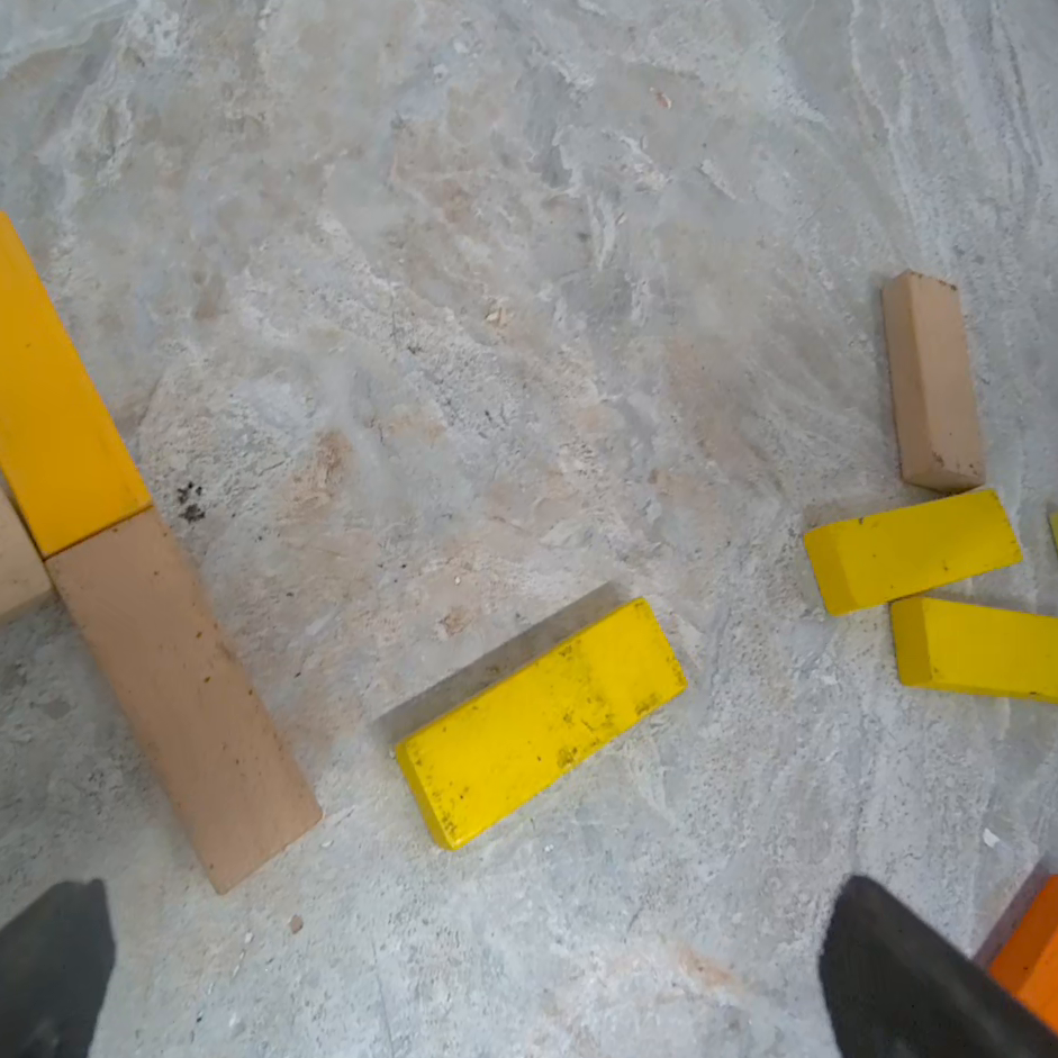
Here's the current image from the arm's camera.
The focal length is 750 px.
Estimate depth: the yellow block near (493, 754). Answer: 20.9 cm
